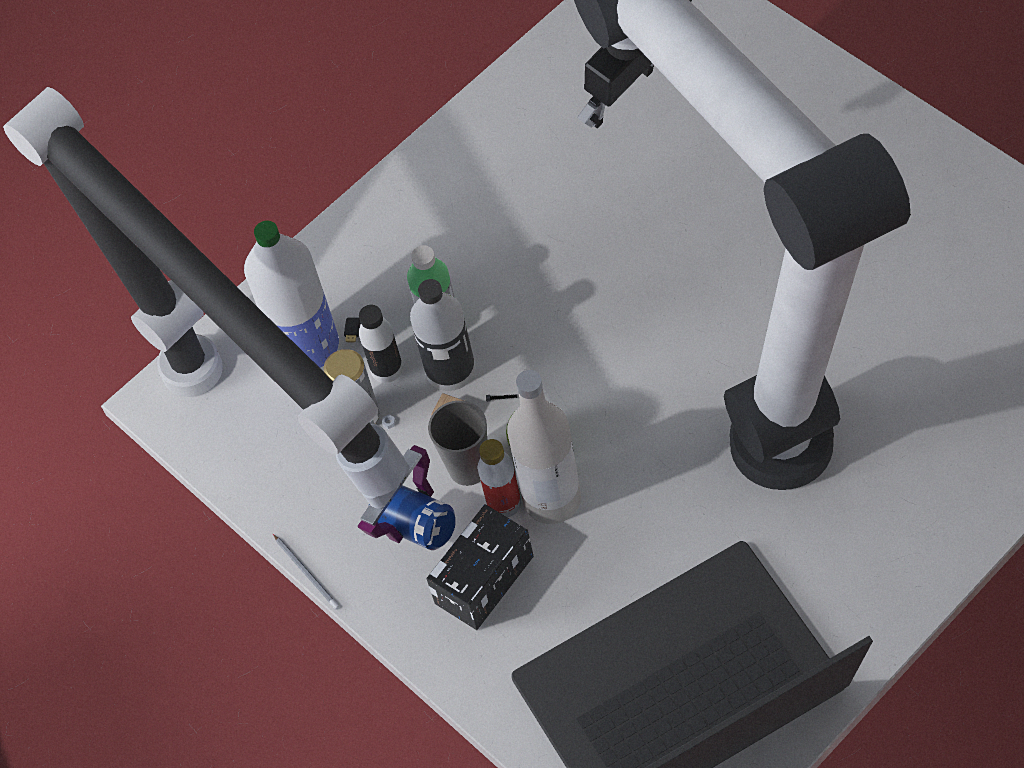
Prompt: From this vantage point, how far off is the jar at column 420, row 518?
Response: 2.67 m.

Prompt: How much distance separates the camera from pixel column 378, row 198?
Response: 3.08 m.

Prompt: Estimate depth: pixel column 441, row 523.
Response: 2.68 m.

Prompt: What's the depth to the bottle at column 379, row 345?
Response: 2.84 m.

